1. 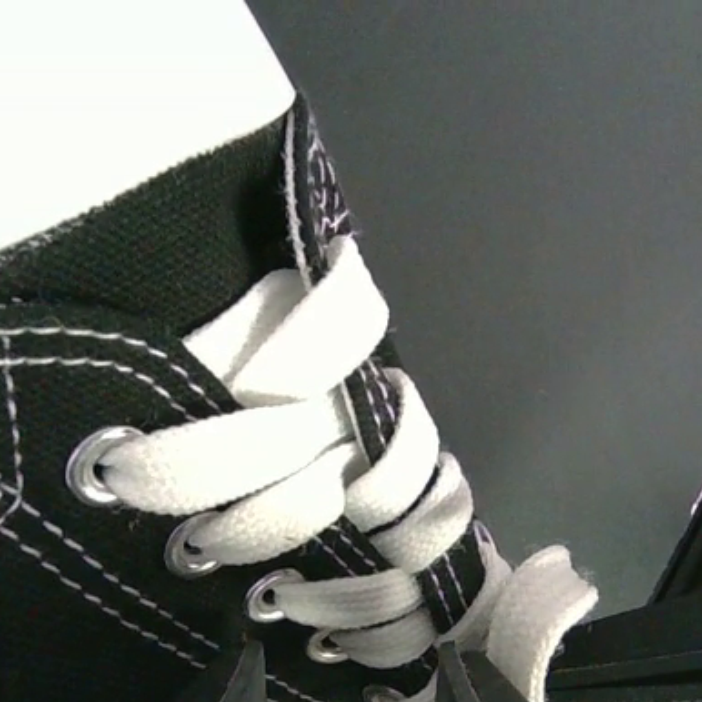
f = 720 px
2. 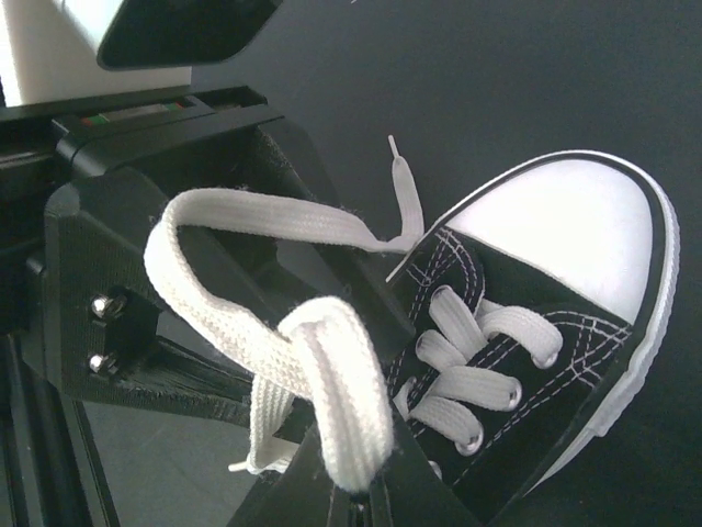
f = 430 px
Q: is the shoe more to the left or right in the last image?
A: right
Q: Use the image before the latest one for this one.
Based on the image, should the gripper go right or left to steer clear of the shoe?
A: right
